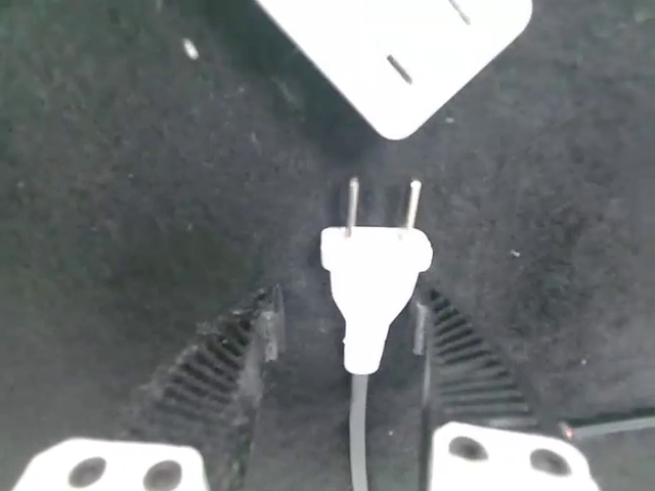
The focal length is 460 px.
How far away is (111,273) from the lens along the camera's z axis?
0.11 metres

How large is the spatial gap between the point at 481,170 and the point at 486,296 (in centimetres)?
3.2

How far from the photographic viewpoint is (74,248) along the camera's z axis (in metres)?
0.11

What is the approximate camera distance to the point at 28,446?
136 millimetres

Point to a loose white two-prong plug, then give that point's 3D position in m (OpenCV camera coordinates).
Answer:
[375,277], at (0.012, 0.009, 0.104)

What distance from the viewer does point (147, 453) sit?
2.89 inches

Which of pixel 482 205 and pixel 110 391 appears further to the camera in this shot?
pixel 110 391

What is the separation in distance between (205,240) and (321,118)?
3.9cm

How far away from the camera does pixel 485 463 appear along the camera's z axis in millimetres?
73

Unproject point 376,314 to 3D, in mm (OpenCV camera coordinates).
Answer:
(13, 18, 107)

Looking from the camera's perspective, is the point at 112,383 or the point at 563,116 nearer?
the point at 563,116

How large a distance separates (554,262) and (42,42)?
0.384ft

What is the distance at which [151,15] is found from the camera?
3.40 inches

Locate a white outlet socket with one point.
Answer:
(408, 52)

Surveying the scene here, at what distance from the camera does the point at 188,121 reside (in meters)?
0.10

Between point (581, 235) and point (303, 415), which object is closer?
point (581, 235)

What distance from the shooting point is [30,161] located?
99mm

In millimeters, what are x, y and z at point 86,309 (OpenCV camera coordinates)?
(-58, 17, 115)
